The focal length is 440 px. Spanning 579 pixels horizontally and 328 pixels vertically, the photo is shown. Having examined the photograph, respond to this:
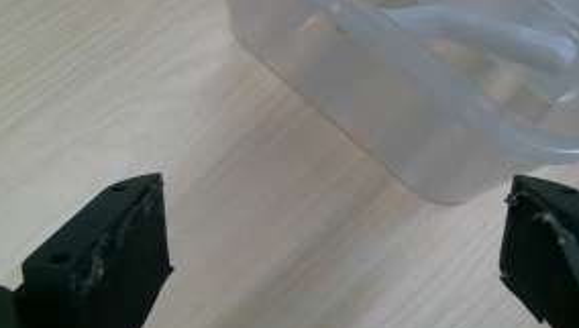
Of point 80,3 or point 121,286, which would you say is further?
point 80,3

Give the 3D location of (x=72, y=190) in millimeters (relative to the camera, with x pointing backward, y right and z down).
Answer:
(-228, -111, 14)

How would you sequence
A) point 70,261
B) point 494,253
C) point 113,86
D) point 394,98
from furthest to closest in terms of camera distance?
1. point 113,86
2. point 494,253
3. point 394,98
4. point 70,261

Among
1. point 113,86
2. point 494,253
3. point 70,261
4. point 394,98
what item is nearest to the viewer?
point 70,261

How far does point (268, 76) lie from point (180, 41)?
0.054 metres

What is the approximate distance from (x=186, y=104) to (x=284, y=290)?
0.111m

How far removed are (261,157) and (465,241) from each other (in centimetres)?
11.2

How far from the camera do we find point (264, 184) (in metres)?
0.229

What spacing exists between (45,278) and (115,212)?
1.8 cm

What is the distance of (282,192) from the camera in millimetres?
227

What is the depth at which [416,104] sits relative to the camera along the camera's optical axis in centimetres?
16.7

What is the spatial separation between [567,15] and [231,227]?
0.231 metres

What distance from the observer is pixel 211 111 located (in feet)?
0.789

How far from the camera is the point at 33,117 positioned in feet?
0.786

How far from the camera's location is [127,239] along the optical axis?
7.9 cm

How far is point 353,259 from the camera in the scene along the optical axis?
8.57 inches

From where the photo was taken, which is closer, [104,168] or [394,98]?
[394,98]

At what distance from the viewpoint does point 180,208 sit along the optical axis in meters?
0.225

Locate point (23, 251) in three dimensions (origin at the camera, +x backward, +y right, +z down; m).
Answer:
(-0.219, -0.132, 0.044)

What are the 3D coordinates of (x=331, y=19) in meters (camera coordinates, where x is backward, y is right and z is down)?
(-0.153, 0.014, -0.050)

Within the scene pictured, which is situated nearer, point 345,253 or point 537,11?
point 345,253

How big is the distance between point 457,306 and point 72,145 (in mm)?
213

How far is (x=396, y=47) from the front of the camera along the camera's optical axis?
0.466 feet
